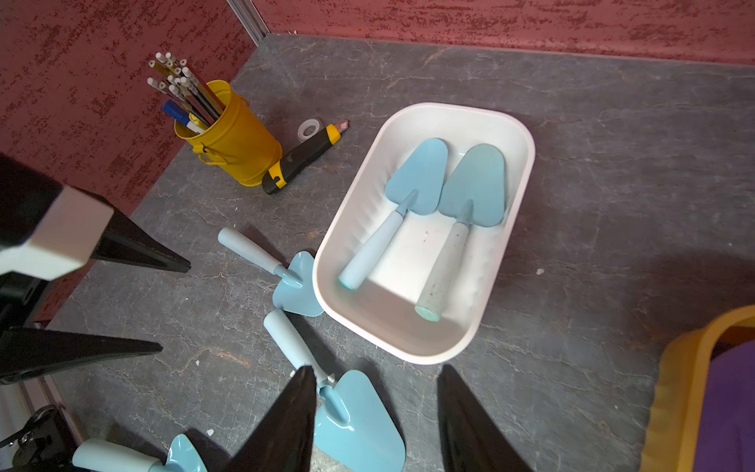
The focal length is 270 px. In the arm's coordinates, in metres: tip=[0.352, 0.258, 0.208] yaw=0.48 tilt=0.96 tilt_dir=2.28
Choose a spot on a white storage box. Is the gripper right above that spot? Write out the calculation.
White storage box: pixel (376, 312)
Going straight down, the gripper lands at: (434, 376)
Gap right in the image ≈ -0.059 m
Gap up in the image ≈ 0.060 m
Image right, in the arm's axes = (cos(yaw), sin(yaw)) = (cos(0.48), sin(0.48)) = (0.887, 0.462)
Image up, in the arm's axes = (-sin(yaw), cos(yaw)) = (-0.462, 0.887)
Move = gap right × image right + gap up × image up = -0.059 × (0.887, 0.462) + 0.060 × (-0.462, 0.887) = (-0.080, 0.026) m
New position = tip + move = (0.352, 0.258) + (-0.080, 0.026) = (0.272, 0.284) m
Distance to move = √((-0.080)² + 0.026²) = 0.084 m
Lined up (within 0.02 m)? 0.084 ≥ 0.02, so no
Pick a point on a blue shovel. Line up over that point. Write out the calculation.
Blue shovel: pixel (358, 436)
Going straight down, the gripper lands at: (434, 376)
Gap right in the image ≈ -0.072 m
Gap up in the image ≈ -0.047 m
Image right, in the arm's axes = (cos(yaw), sin(yaw)) = (cos(0.48), sin(0.48)) = (0.887, 0.462)
Image up, in the arm's axes = (-sin(yaw), cos(yaw)) = (-0.462, 0.887)
Move = gap right × image right + gap up × image up = -0.072 × (0.887, 0.462) + (-0.047) × (-0.462, 0.887) = (-0.042, -0.075) m
New position = tip + move = (0.352, 0.258) + (-0.042, -0.075) = (0.310, 0.183) m
Distance to move = √((-0.042)² + (-0.075)²) = 0.086 m
Lined up to begin with (within 0.02 m)? 0.086 ≥ 0.02, so no
